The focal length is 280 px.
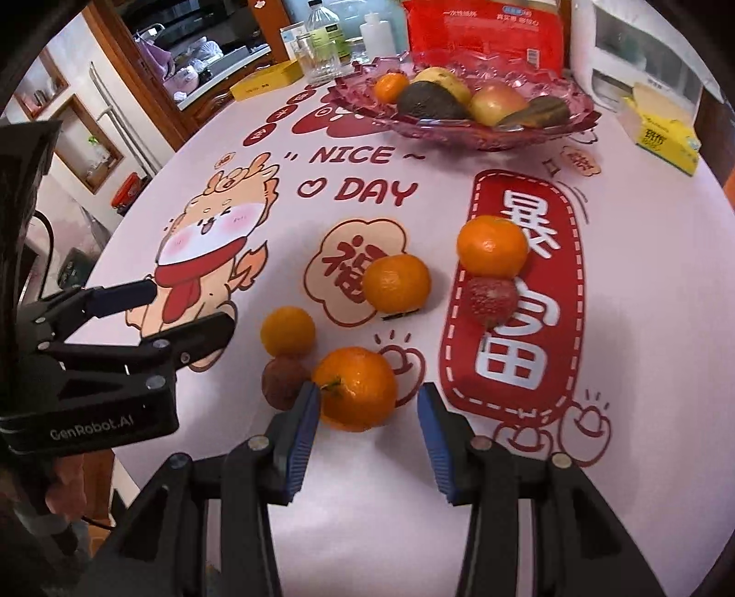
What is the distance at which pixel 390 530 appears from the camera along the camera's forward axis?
0.124 metres

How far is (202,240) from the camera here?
0.259 meters

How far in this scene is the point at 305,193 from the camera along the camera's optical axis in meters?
0.247

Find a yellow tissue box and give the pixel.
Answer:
(662,133)

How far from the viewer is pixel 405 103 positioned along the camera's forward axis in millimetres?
198

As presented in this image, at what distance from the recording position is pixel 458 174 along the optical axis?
0.217m

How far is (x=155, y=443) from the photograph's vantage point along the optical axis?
17.4 centimetres

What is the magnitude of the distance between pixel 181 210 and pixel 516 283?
40.6 cm

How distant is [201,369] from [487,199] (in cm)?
26.7

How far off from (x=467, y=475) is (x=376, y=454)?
8.7 cm

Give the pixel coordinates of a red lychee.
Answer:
(491, 301)

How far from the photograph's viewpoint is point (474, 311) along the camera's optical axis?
0.488ft

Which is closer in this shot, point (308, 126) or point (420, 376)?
point (420, 376)

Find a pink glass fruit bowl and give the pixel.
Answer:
(565, 122)

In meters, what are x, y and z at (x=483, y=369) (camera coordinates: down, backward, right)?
(0.031, -0.151, 0.066)

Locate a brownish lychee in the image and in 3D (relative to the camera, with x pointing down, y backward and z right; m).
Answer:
[284,382], at (0.036, -0.147, -0.046)

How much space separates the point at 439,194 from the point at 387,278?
0.367 feet

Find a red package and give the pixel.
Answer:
[483,32]

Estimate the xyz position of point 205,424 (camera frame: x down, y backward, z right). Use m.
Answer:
(0.081, -0.173, -0.122)

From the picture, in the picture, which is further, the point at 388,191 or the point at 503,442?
the point at 388,191

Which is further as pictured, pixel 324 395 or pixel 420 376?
pixel 420 376

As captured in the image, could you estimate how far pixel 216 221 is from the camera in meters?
0.266
